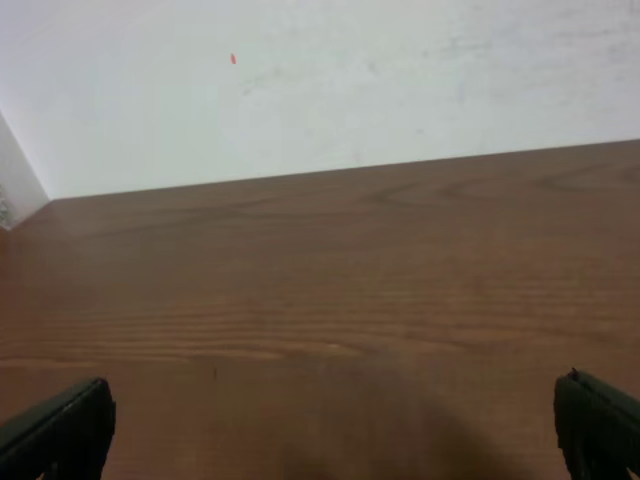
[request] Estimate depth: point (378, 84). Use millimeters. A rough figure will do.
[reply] Estimated at 543 mm.
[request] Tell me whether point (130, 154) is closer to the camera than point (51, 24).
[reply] no
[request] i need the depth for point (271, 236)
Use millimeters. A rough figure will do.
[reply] That's 490 mm.
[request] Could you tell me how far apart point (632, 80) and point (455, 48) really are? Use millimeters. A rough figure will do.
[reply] About 229 mm.
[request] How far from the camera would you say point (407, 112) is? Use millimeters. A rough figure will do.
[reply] Roughly 559 mm.
